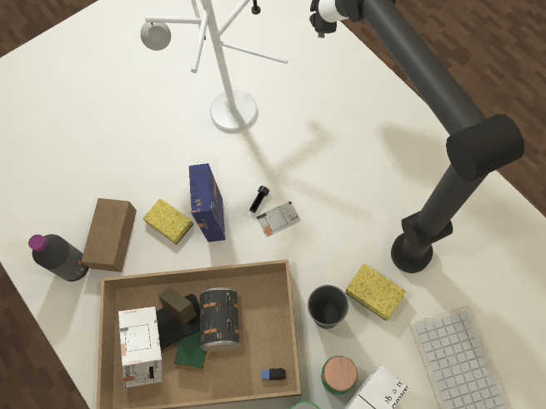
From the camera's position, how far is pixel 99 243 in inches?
46.19

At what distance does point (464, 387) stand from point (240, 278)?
0.502 meters

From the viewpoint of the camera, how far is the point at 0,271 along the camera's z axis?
2214 millimetres

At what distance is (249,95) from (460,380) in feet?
2.604

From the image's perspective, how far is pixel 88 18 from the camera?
1472mm

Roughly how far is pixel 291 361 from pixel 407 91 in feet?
2.292

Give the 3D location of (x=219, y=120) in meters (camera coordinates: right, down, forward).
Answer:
(-0.127, -0.201, 1.316)

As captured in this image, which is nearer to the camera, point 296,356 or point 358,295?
point 296,356

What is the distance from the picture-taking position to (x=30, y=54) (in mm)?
1440

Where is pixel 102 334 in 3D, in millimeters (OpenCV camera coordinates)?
(-332, 253, 1084)

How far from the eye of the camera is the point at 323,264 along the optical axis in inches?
46.58

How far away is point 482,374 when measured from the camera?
1062 millimetres

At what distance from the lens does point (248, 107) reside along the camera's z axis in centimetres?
132.4

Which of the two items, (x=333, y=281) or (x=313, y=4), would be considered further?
(x=333, y=281)

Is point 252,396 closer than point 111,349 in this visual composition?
Yes

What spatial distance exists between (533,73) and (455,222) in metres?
1.549

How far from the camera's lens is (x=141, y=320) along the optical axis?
3.392ft
